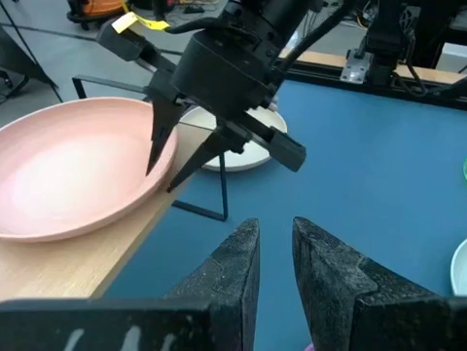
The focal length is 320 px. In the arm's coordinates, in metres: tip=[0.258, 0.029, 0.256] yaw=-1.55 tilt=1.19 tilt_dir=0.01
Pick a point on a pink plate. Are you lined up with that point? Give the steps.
Pink plate: at (50, 179)
Where the gripper would land if it went straight down: below the image
Gap right in the image ≈ -0.208 m
Gap up in the image ≈ 0.161 m
Image right, in the arm's axes = (cos(yaw), sin(yaw)) = (cos(-1.55), sin(-1.55)) = (0.021, -1.000)
Image up, in the arm's axes = (-sin(yaw), cos(yaw)) = (1.000, 0.021)
Move = gap right · image right + gap up · image up = -0.208 · (0.021, -1.000) + 0.161 · (1.000, 0.021) = (0.157, 0.211) m
Goal = tip + move = (0.258, 0.029) + (0.157, 0.211) = (0.415, 0.240) m
Length of the move = √(0.157² + 0.211²) = 0.263 m
Lined up (within 0.02 m)? 0.263 ≥ 0.02, so no
